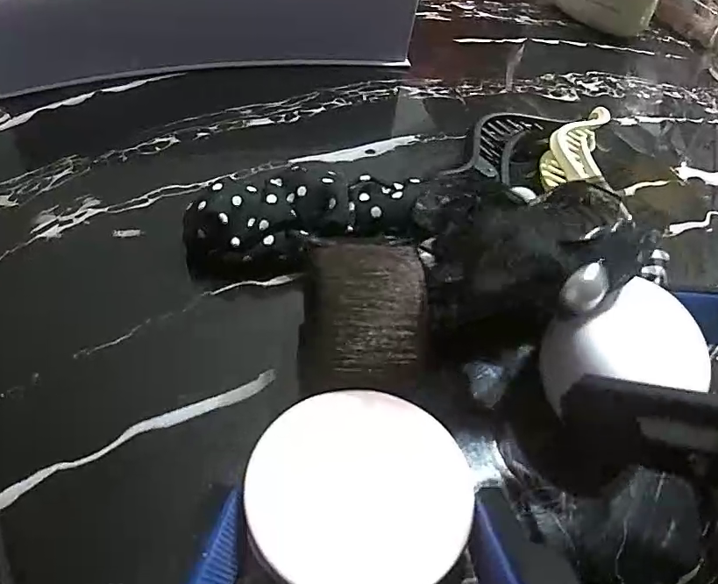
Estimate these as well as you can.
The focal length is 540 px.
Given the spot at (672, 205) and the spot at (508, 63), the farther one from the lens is the spot at (508, 63).
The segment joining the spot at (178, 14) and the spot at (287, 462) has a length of 22 cm.
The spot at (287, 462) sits 11 cm from the camera.
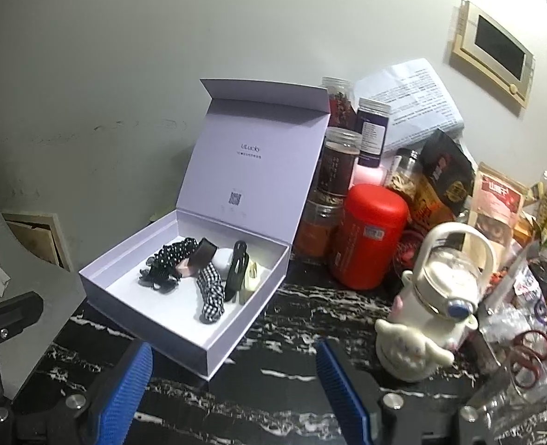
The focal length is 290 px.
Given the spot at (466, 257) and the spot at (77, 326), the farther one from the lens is the spot at (77, 326).
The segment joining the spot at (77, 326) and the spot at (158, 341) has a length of 13 cm.
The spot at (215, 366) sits 29 cm from the camera.
